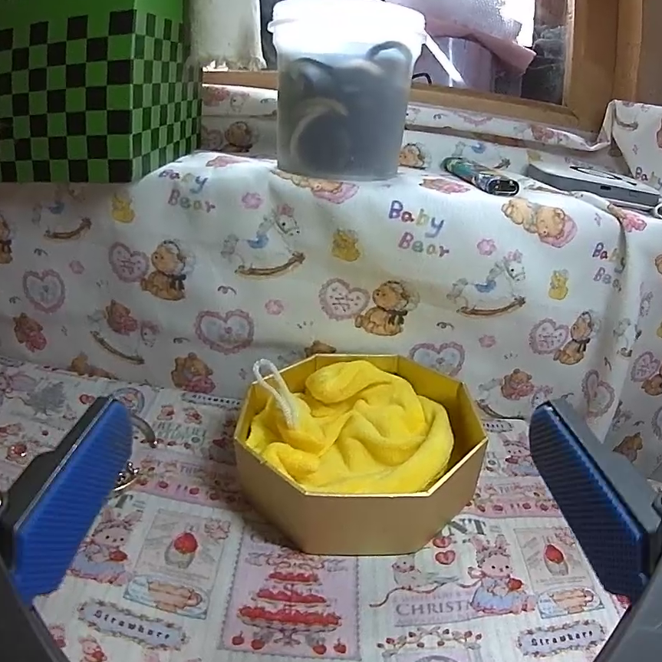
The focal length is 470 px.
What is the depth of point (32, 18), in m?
0.19
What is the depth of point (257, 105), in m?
0.34
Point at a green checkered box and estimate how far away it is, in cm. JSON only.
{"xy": [52, 64], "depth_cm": 20.5}
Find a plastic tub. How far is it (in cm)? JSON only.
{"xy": [346, 54], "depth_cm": 23.9}
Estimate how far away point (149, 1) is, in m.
0.21
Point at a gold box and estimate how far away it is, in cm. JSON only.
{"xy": [321, 525], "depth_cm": 17.4}
